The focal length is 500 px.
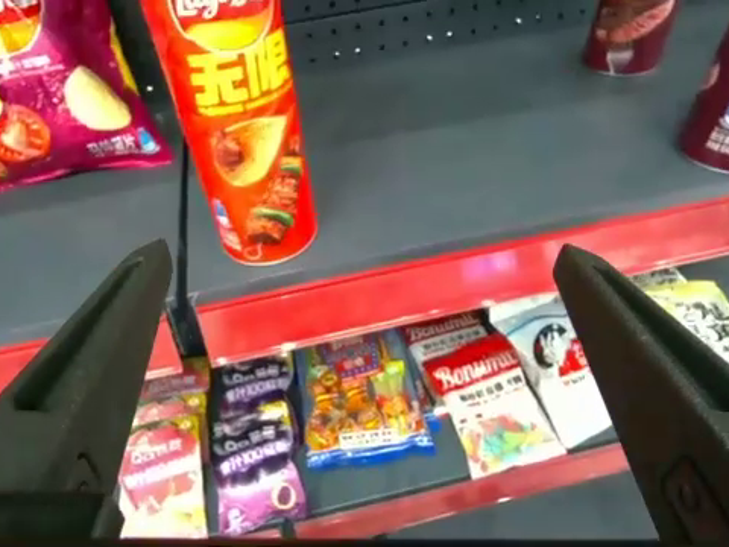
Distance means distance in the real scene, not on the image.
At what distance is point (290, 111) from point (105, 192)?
213 mm

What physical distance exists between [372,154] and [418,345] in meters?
0.39

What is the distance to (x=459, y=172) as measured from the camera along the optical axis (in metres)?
0.38

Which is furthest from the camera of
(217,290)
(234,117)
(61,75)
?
(61,75)

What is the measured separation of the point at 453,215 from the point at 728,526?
0.27m

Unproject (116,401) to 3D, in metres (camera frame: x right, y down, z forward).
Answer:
(-0.048, 0.025, 0.092)

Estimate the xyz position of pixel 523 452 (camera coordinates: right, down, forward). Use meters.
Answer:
(0.201, 0.225, 0.636)

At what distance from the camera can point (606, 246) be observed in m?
0.34

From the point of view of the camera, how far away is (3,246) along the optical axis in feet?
1.15

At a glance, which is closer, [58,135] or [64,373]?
[64,373]

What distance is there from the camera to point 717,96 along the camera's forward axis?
341 millimetres

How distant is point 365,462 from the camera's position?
624 millimetres

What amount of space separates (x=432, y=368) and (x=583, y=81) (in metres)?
0.39

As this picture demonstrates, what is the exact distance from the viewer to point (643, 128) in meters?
0.40

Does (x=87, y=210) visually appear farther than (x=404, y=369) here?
No

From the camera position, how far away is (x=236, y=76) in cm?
23.2

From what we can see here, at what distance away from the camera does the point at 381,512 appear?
0.60 metres

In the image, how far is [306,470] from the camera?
61.9cm

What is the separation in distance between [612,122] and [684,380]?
378 mm

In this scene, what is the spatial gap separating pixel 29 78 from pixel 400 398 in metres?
0.53

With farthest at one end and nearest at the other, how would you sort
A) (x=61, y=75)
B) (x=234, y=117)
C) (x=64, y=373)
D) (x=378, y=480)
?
1. (x=378, y=480)
2. (x=61, y=75)
3. (x=234, y=117)
4. (x=64, y=373)

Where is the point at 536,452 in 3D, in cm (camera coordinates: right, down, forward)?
(21.8, 22.6, 63.8)

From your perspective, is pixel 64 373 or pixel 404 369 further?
pixel 404 369
